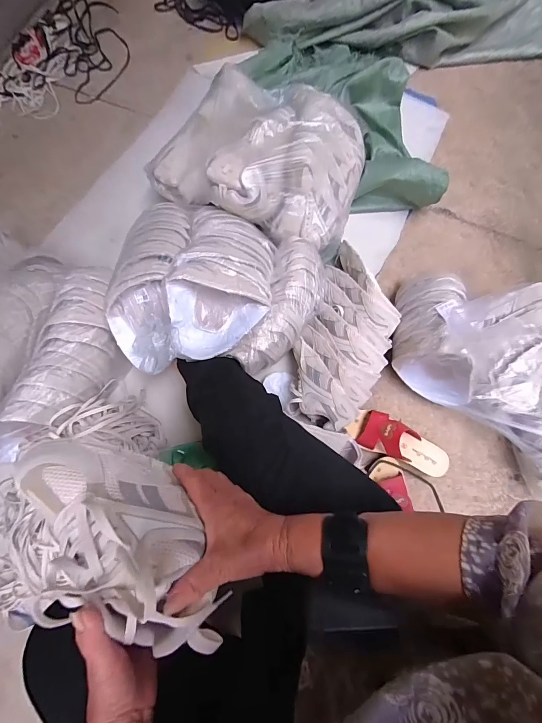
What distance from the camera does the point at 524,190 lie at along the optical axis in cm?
96.7

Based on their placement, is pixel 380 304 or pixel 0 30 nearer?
pixel 380 304

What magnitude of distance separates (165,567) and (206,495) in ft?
0.22

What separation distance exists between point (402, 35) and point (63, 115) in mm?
996

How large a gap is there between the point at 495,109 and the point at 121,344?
50.11 inches

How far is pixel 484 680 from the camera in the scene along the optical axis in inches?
7.31

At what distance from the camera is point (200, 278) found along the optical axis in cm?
61.5

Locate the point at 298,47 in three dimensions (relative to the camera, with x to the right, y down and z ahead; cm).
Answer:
(7.9, -89.4, 97.5)

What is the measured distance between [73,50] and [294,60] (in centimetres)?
69.1

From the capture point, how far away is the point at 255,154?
72.5 cm

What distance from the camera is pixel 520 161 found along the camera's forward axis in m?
0.99

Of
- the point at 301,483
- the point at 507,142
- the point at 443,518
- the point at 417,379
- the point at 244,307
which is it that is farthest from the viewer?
the point at 507,142

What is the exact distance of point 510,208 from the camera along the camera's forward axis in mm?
951

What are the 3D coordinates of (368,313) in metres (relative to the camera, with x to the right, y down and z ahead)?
(0.195, -0.095, 0.686)

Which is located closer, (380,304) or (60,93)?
(380,304)

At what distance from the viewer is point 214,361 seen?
605mm

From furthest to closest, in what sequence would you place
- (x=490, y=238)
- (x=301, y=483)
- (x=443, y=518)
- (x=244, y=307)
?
(x=490, y=238)
(x=244, y=307)
(x=301, y=483)
(x=443, y=518)

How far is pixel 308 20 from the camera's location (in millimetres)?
965

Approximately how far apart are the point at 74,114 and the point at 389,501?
1.30 metres

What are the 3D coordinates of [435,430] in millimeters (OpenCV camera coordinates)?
(379, 159, 790)

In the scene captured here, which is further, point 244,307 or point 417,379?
point 417,379

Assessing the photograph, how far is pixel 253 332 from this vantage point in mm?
637

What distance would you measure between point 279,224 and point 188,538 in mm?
671
